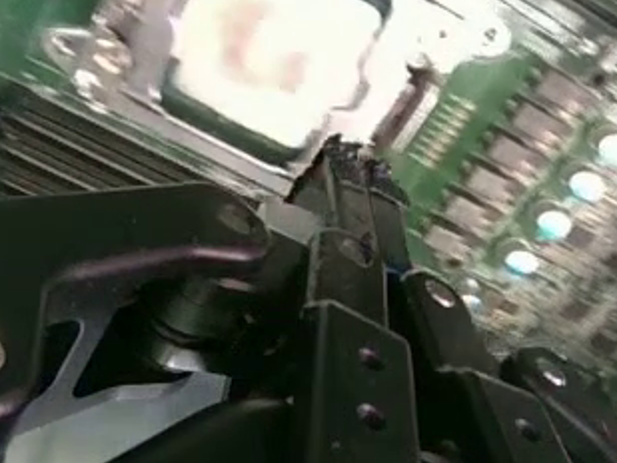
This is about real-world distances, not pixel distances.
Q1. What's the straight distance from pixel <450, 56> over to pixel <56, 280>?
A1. 143 millimeters.

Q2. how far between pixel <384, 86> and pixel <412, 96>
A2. 9 millimeters.

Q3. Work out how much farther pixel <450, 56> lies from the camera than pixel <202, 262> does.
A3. 100 millimeters.

